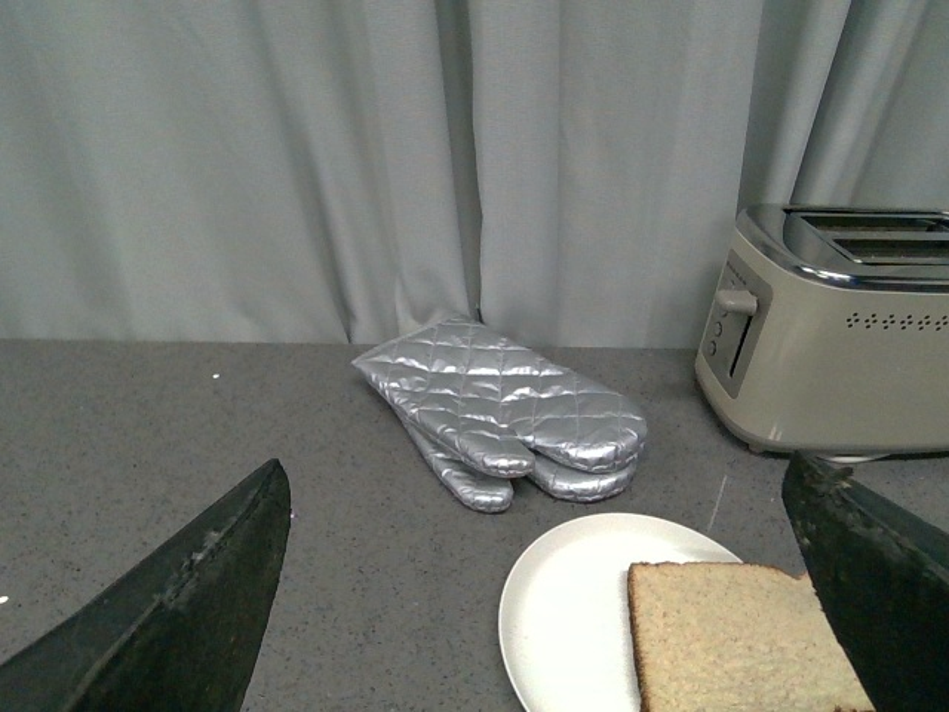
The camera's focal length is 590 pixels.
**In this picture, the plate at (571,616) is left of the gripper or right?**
Right

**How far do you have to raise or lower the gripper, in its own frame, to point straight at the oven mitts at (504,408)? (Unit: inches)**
Down: 9.5 in

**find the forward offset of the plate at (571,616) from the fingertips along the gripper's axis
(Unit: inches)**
Around 7.2 in

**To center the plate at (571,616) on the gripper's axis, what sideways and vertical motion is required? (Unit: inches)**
Right: 2.2 in / down: 11.1 in

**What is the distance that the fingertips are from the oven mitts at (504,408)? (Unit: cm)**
Around 44.4 cm

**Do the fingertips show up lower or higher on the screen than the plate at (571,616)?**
Higher

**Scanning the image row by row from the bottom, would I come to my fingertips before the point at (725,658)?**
No

